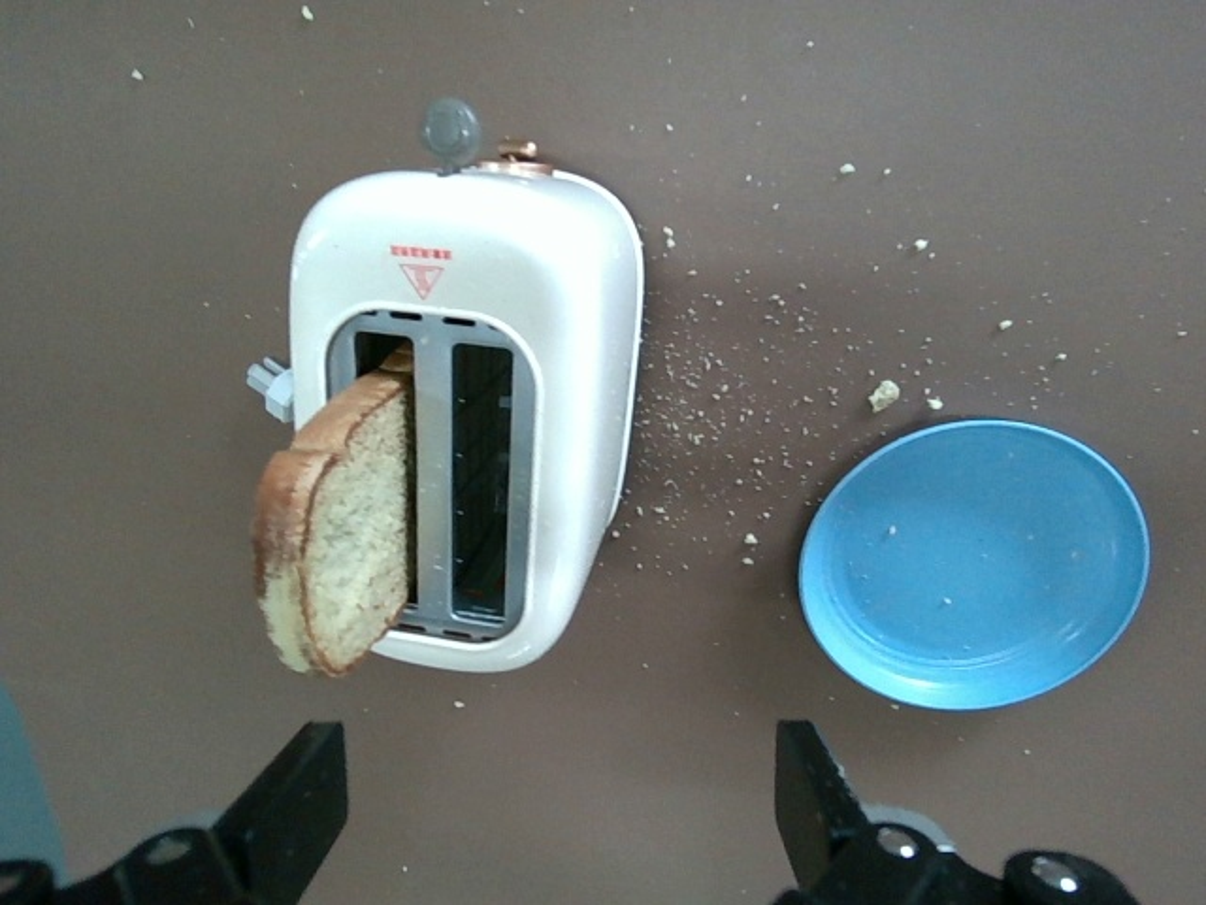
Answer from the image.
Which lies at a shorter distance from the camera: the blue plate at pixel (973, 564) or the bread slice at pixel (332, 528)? the bread slice
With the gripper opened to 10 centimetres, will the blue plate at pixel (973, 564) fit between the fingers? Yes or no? no
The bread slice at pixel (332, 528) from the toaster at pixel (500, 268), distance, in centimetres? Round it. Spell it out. eleven centimetres
